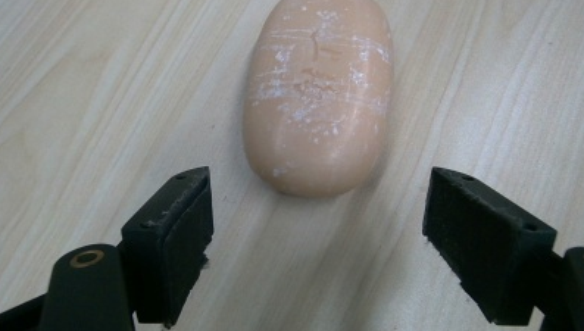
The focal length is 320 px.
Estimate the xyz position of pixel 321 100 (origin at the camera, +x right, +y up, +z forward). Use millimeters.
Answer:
(11, 24, 117)

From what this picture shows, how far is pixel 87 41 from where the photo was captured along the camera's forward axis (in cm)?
16.0

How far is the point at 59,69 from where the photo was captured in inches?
6.18

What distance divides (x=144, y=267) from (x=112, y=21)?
0.147 m

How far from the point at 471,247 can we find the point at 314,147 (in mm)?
58

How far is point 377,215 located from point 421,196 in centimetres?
2.1

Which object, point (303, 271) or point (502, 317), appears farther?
point (303, 271)

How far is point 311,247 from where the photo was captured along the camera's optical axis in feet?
0.435

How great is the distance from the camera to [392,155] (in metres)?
0.140

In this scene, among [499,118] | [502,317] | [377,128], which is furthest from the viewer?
[499,118]

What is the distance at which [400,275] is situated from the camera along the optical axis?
129mm

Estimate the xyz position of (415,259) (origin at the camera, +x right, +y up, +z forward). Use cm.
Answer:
(5.0, -3.8, 13.0)

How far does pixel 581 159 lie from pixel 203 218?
6.16 inches

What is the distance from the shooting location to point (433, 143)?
0.140 meters

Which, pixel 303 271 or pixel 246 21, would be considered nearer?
pixel 303 271

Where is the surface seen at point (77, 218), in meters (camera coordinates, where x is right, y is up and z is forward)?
(-0.095, -0.023, 0.140)

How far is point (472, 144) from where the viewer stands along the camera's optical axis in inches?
5.48

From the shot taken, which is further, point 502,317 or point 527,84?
point 527,84

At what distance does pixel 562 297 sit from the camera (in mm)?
61

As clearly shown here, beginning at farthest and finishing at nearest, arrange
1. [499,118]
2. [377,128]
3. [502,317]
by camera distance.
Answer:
[499,118] → [377,128] → [502,317]

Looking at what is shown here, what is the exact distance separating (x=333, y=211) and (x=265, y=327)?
0.054 metres

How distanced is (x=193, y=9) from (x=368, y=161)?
0.117 metres

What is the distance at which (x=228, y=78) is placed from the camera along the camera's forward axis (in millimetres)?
152
